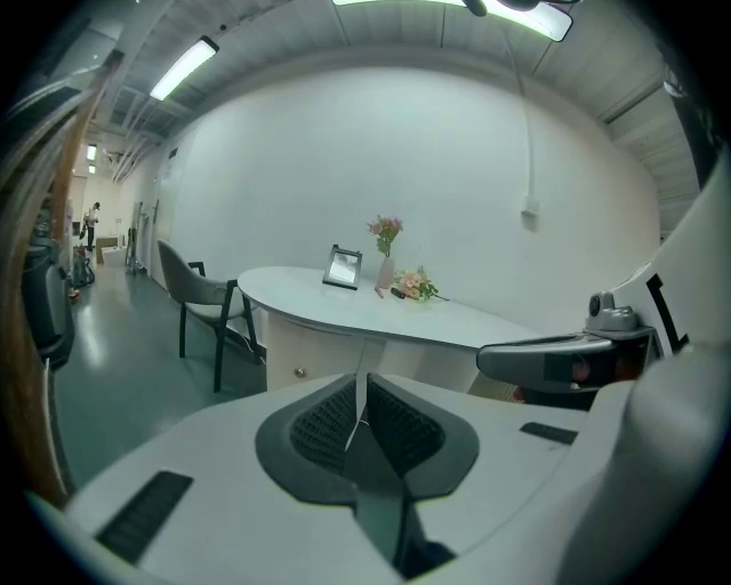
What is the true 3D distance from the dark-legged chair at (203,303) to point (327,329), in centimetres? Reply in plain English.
Measured in 3D, the distance from the dark-legged chair at (203,303) to point (327,329) is 78 centimetres.
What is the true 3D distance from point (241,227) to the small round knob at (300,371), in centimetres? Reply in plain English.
Measured in 3D, the distance from point (241,227) to the small round knob at (300,371) is 119 centimetres.
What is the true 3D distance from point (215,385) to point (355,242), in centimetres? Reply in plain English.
Measured in 3D, the distance from point (215,385) to point (355,242) is 115 centimetres.
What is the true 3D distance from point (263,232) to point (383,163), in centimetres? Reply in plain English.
Measured in 3D, the distance from point (263,232) to point (383,163) is 84 centimetres.
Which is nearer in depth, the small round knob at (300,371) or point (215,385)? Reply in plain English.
Between the small round knob at (300,371) and point (215,385), the one closer to the camera is the small round knob at (300,371).
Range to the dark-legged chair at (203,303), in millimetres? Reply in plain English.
The range from the camera to the dark-legged chair at (203,303) is 648 millimetres.
